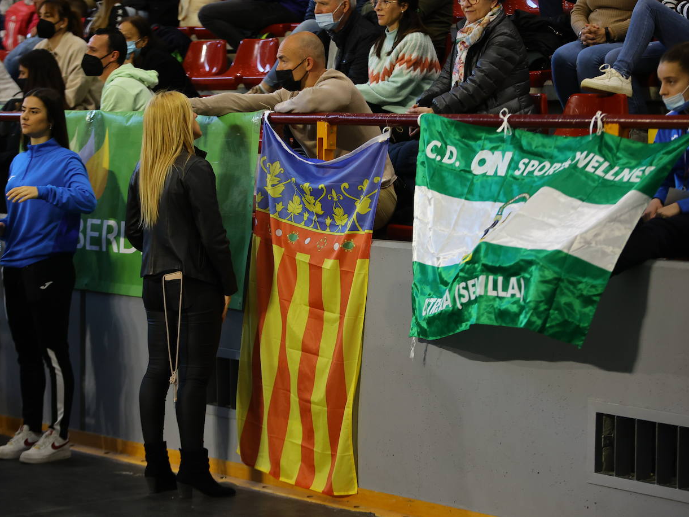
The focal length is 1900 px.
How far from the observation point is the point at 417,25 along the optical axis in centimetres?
1249

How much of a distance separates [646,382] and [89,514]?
10.1ft

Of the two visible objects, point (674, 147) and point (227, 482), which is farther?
point (227, 482)

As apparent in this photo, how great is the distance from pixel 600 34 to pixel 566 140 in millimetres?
4046

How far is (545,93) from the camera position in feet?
43.6

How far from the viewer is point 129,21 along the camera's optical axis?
46.0 feet

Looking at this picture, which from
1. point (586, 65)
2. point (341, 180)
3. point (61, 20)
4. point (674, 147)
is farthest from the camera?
point (61, 20)

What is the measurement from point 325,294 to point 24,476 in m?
2.31

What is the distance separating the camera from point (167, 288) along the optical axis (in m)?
9.53

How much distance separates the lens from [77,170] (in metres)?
11.0

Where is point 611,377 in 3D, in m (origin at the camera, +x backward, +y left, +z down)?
(-7.97, -1.12, 0.50)

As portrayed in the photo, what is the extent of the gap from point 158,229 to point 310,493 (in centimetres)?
160

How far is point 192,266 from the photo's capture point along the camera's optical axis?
9.49m

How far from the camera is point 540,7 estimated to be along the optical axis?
47.7 feet

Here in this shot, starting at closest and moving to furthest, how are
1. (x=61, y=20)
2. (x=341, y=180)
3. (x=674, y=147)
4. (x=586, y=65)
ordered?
(x=674, y=147)
(x=341, y=180)
(x=586, y=65)
(x=61, y=20)

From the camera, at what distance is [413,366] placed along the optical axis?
913 cm

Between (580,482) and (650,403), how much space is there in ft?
1.85

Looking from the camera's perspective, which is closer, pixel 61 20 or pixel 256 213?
pixel 256 213

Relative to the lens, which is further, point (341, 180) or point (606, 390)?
point (341, 180)

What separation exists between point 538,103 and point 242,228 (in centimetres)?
275

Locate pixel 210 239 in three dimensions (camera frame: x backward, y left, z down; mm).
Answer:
(-9425, 662, -94)

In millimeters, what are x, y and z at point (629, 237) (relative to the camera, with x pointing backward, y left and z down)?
(-7732, -1156, -86)

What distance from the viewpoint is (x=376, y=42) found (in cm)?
1299
